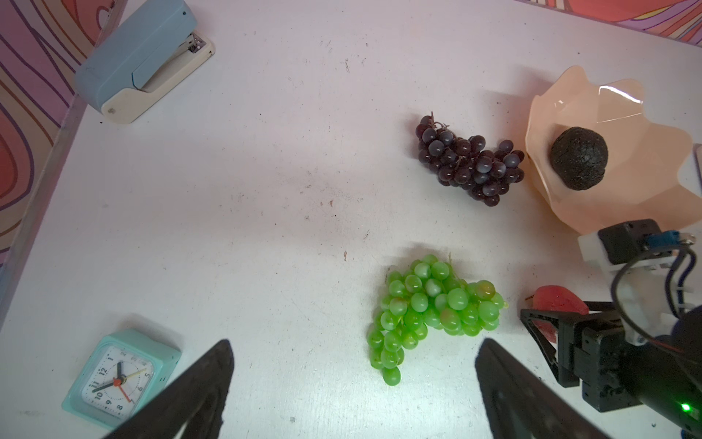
(1) How far do you reckon the spot at column 372, row 245 is from the spot at column 299, row 397?
[A] 7 inches
[B] 4 inches
Solution: A
(2) Tell me whether the spot at column 368, row 72 is closer to the camera than the spot at column 299, row 397.
[A] No
[B] Yes
Solution: A
(3) Is the spot at column 185, row 317 at less than 20 inches from the camera?
[A] Yes
[B] No
Solution: A
(4) How far does the spot at column 343, row 103 lie from the point of view of this shot?
[A] 14 inches
[B] 46 inches
[C] 25 inches
[D] 85 inches
Solution: A
(5) Check if the spot at column 372, row 245 is closer to camera than the spot at column 453, row 318.
[A] Yes
[B] No
Solution: B
(6) How much distance lies between the spot at column 453, row 318 and the spot at column 185, row 317, point to point?
[A] 6 inches
[B] 11 inches
[C] 2 inches
[D] 4 inches
Solution: B
(7) Along the viewing direction, how far away is the spot at column 192, row 287?
[A] 10 inches
[B] 4 inches
[C] 7 inches
Solution: A
